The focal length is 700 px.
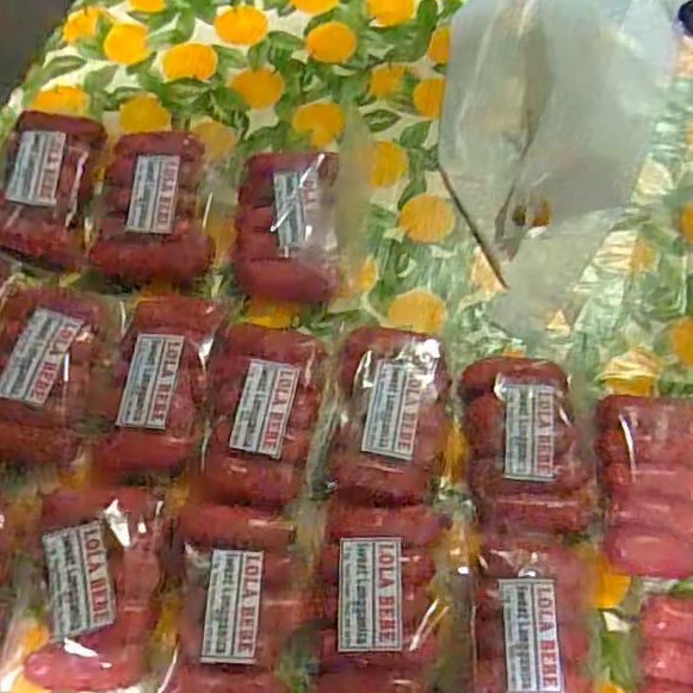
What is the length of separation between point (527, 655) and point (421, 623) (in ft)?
0.229

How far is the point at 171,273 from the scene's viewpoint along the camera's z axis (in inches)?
22.25

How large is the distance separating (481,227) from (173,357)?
0.274 meters

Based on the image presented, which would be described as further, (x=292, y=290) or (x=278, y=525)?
(x=292, y=290)

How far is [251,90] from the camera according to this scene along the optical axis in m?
0.651

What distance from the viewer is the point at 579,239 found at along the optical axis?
1.934ft

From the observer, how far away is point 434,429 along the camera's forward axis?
1.652 ft

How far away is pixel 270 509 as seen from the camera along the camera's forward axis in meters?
0.477

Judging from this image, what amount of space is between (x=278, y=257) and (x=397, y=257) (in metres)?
0.100

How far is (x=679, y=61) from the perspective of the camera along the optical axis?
2.161ft

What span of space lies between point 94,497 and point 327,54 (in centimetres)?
44.3

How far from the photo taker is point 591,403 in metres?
0.515

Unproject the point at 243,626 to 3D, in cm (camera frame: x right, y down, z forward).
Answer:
(-6.5, 17.9, 43.4)

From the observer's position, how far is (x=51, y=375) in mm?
507

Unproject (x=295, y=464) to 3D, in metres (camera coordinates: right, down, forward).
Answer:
(-0.036, 0.083, 0.486)

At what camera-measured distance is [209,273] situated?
0.566 metres

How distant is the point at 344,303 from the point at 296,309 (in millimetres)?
38

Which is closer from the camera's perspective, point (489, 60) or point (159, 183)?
point (159, 183)

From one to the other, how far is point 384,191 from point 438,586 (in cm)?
33.3

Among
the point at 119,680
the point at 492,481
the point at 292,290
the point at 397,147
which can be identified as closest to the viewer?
the point at 119,680

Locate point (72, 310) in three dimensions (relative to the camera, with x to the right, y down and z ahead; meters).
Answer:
(-0.205, -0.025, 0.538)

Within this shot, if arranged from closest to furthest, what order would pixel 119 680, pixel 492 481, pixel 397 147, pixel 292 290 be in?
1. pixel 119 680
2. pixel 492 481
3. pixel 292 290
4. pixel 397 147

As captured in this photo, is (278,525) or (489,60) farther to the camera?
(489,60)
